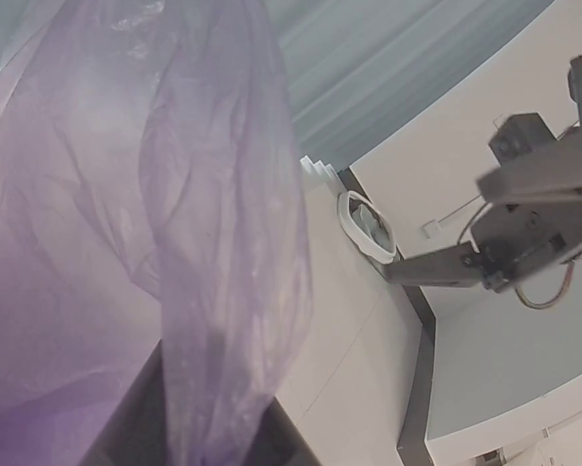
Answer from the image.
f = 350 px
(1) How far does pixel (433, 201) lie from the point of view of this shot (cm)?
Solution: ~197.0 cm
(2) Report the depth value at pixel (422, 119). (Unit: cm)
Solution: ~191.0 cm
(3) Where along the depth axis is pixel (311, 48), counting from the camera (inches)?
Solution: ~32.5 in
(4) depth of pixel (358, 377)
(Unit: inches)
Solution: ~42.9 in
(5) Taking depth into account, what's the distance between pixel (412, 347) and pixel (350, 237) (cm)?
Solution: ~59.8 cm
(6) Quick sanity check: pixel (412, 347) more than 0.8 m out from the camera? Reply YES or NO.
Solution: YES
